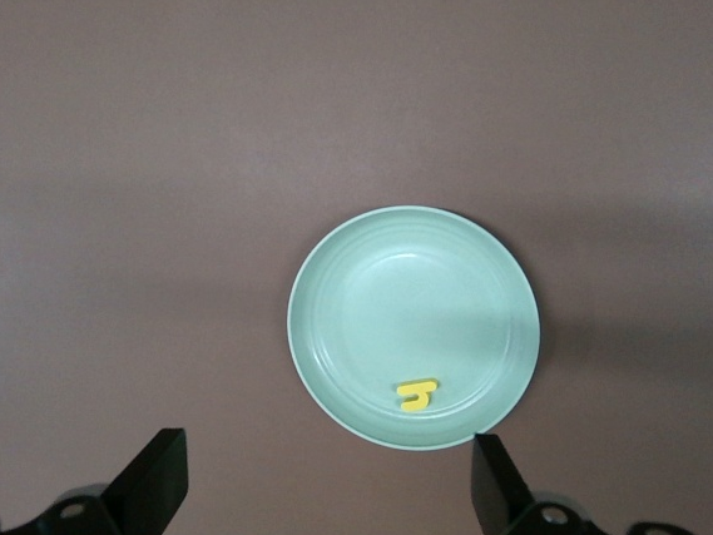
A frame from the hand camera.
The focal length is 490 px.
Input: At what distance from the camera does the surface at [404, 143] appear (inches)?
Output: 15.3 in from the camera.
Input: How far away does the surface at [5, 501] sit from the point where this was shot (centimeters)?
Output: That's 54.9 cm.
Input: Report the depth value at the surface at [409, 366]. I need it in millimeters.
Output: Approximately 410 mm.
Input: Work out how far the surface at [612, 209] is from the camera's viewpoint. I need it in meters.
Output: It's 0.359 m away.
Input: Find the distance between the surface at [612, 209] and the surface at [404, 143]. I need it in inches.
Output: The distance is about 6.5 in.
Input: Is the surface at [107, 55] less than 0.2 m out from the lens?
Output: no
